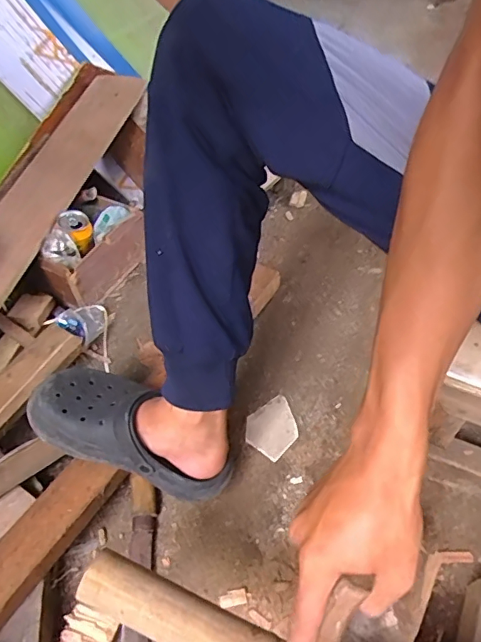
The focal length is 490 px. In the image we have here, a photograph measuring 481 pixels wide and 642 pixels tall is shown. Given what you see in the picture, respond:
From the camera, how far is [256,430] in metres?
0.717

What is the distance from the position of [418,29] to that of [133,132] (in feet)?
3.967

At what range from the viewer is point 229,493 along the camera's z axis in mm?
657

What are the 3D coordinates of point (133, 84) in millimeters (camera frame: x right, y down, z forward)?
(-222, -489, 1035)

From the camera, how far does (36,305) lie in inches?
32.75

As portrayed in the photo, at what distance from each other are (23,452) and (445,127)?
0.605 meters

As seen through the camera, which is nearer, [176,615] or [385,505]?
[385,505]

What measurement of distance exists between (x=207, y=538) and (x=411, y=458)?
16.15 inches

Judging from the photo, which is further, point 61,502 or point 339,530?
point 61,502

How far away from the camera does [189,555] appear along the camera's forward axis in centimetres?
61.2

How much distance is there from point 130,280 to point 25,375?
0.285 m

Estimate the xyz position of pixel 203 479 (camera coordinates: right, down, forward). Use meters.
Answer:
(-0.046, 0.198, 0.593)

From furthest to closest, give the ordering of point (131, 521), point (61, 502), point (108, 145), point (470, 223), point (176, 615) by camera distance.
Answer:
point (108, 145) > point (131, 521) > point (61, 502) > point (176, 615) > point (470, 223)

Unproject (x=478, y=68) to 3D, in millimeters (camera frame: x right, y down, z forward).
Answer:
(127, -134, 272)

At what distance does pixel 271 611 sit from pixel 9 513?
0.355m

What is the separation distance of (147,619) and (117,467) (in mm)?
220

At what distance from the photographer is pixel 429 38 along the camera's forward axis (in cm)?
164.9

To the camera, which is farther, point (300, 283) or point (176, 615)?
point (300, 283)

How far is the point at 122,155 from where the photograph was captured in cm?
99.5

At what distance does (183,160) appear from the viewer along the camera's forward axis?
1.511 feet

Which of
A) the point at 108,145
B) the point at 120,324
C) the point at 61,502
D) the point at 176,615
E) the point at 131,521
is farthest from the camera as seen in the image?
the point at 108,145

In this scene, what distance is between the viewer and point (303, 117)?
0.424 metres

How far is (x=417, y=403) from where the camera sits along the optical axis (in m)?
0.302
